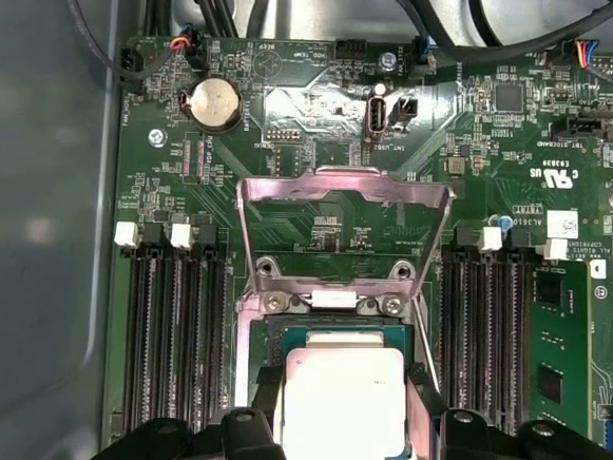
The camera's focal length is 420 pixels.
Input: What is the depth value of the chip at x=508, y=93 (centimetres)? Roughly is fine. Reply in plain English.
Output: From the viewpoint of this photo, the chip at x=508, y=93 is 18 centimetres away.
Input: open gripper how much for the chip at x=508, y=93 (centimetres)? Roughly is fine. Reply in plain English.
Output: For the chip at x=508, y=93, the width is 1 centimetre.
